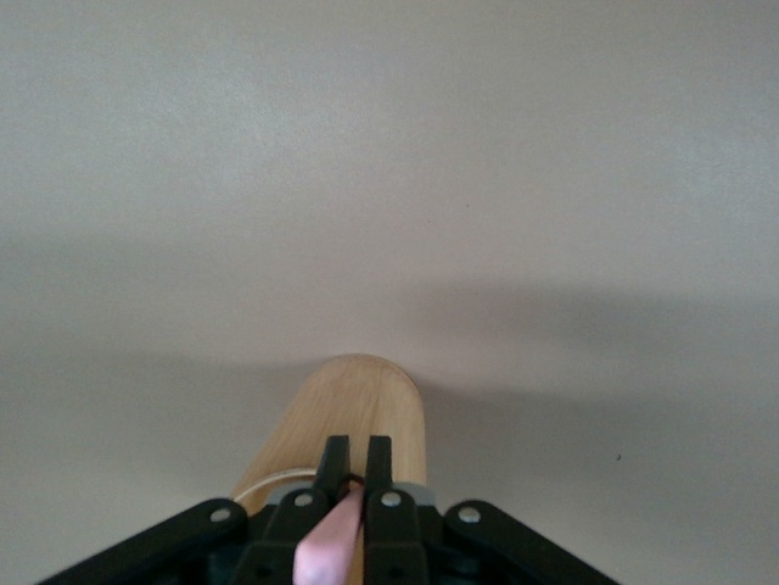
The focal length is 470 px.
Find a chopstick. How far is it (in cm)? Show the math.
Pixel: (330, 550)
Endpoints: (310, 531), (355, 541)
Apparent span = √((355 − 310)² + (541 − 531)²) = 46 px
Physical span ≈ 1.0 cm
Depth = focal length × physical span ÷ apparent span = 470 × 1.0 ÷ 46 = 10.2 cm
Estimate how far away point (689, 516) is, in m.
0.303
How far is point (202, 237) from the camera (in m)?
0.281
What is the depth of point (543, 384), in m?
0.289
